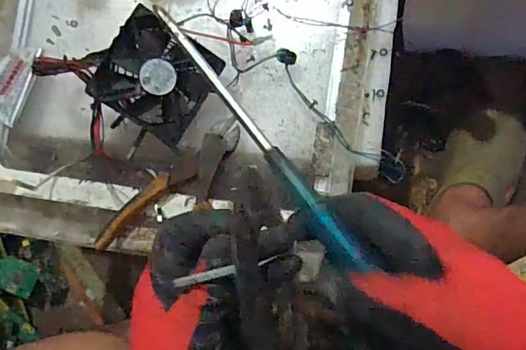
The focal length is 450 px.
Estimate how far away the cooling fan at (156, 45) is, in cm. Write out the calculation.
Endpoints: (100, 52), (198, 112)
True size ≈ 10.7 cm
Apparent size = √((198 - 100)² + (112 - 52)²) = 115 px
Depth = focal length · true size / apparent size = 450 · 10.7 / 115 = 41.9 cm
